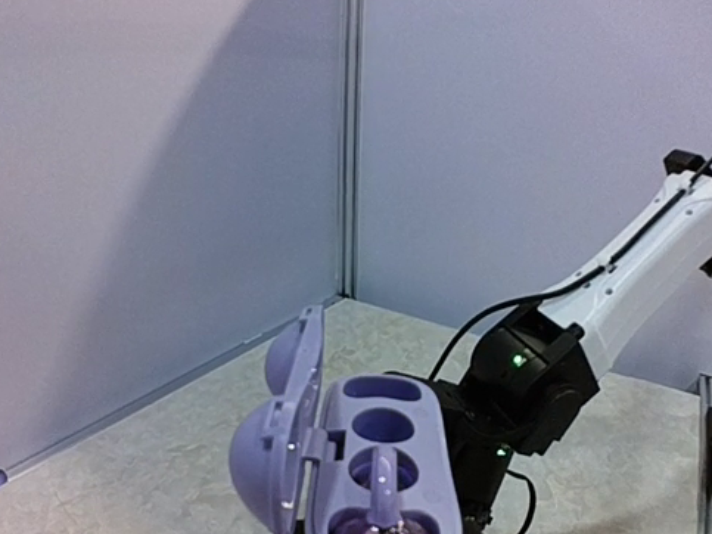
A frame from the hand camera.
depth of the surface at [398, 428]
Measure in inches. The depth of the surface at [398, 428] is 4.2 inches.
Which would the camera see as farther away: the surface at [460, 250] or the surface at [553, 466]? In terms of distance to the camera, between the surface at [460, 250] and the surface at [553, 466] the larger belongs to the surface at [460, 250].
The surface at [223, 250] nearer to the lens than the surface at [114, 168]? No
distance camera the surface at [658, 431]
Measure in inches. In this image, the depth of the surface at [658, 431] is roughly 23.2 inches.
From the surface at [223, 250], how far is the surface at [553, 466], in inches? Measured in 3D, the distance from the surface at [223, 250] to the surface at [553, 466] is 22.8 inches.
